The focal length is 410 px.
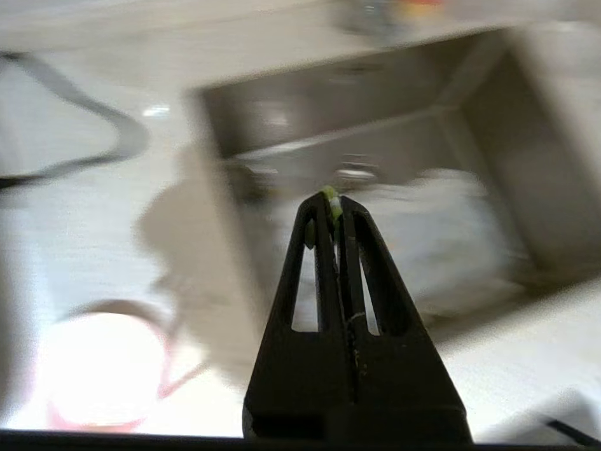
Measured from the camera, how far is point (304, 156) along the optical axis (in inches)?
22.12

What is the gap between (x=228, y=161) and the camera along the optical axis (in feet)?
1.754

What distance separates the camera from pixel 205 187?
0.479 meters

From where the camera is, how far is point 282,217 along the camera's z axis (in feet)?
1.692

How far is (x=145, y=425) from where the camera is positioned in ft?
1.289

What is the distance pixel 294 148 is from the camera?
0.560m

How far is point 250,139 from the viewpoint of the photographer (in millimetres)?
539

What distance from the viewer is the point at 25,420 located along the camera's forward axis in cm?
38.4
